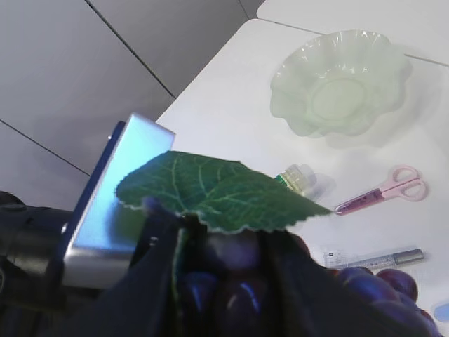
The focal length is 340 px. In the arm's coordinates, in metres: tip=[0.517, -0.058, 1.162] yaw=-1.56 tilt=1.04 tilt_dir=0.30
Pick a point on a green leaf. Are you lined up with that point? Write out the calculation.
Green leaf: pixel (233, 198)
Going straight down, the gripper lands at: (356, 324)
Error right in the image ~ 0.014 m (measured parallel to the ground, though from here the point appears left of the landing spot)
Error up in the image ~ -0.001 m
Image right, in the arm's axes = (cos(yaw), sin(yaw)) = (cos(-1.56), sin(-1.56)) = (0.011, -1.000)
Image up, in the arm's axes = (-sin(yaw), cos(yaw)) = (1.000, 0.011)
Move = error right * image right + error up * image up = 0.014 * (0.011, -1.000) + (-0.001) * (1.000, 0.011) = (-0.001, -0.014) m
Target = tip + move = (0.517, -0.058) + (-0.001, -0.014) = (0.516, -0.072) m
Length of the move = sqrt((-0.001)**2 + (-0.014)**2) = 0.014 m
Lined up (within 0.02 m)? 0.014 < 0.02, so yes
